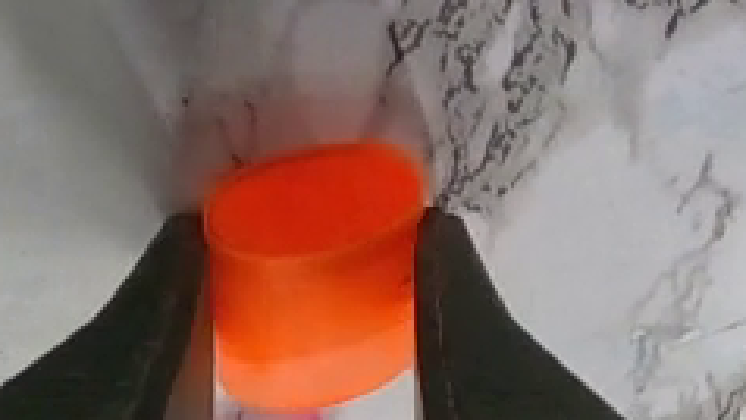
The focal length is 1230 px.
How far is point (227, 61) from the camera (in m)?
0.132
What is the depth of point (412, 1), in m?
0.132
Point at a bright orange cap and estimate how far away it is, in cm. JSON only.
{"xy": [308, 227], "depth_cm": 13.6}
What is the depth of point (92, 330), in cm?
10.4
